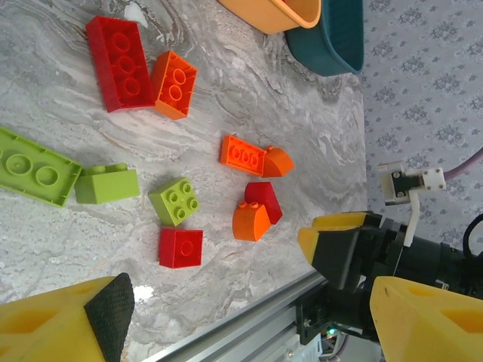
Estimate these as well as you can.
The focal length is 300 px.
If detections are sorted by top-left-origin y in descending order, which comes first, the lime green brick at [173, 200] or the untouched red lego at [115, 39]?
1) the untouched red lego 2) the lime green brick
2)
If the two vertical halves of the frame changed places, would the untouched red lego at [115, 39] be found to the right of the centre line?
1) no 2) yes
2)
